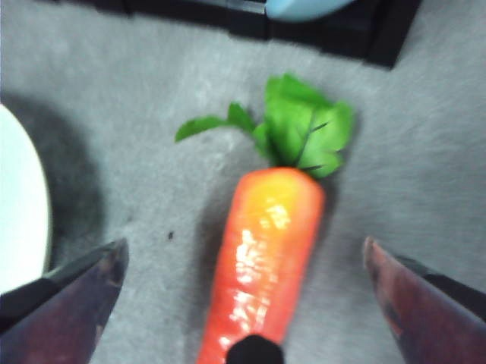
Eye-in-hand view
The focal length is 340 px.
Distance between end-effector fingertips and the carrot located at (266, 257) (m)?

Around 0.008 m, I'd say.

